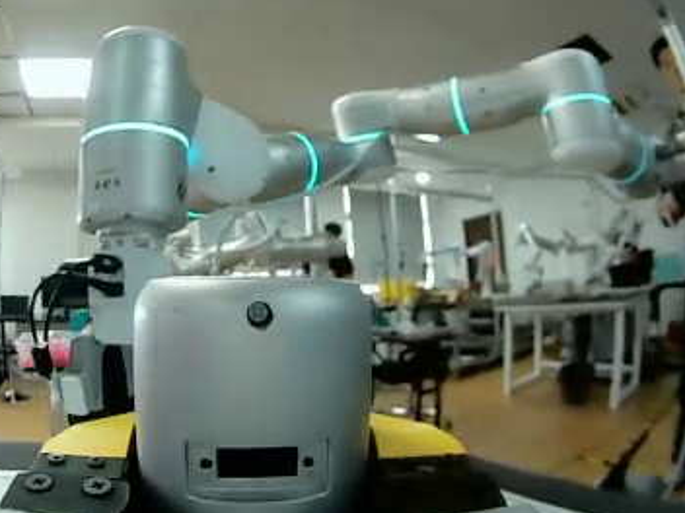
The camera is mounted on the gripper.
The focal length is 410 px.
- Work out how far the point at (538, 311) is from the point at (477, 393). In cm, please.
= 84.1
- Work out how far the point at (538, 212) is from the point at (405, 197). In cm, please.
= 169.5
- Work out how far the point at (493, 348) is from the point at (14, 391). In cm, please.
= 504.4
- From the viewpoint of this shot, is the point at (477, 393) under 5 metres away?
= Yes.
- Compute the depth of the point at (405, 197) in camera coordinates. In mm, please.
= 5188
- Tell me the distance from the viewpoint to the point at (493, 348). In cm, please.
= 440.6
